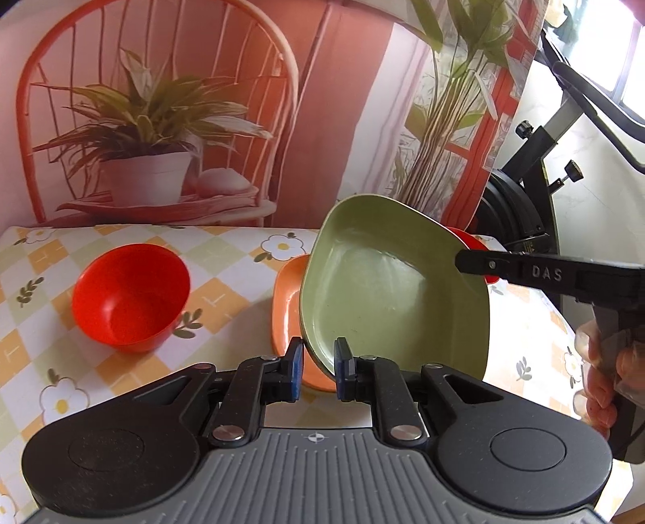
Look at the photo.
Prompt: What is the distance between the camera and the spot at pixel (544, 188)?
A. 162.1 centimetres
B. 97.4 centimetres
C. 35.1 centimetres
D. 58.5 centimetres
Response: D. 58.5 centimetres

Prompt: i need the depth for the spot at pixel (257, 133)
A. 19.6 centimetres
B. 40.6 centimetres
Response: B. 40.6 centimetres

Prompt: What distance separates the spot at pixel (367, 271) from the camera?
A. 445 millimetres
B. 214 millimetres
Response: B. 214 millimetres

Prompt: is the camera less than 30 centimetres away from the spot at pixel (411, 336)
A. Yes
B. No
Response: A. Yes

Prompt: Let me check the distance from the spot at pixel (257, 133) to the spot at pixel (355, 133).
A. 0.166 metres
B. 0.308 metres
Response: A. 0.166 metres

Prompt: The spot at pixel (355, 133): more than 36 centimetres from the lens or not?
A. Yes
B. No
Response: A. Yes

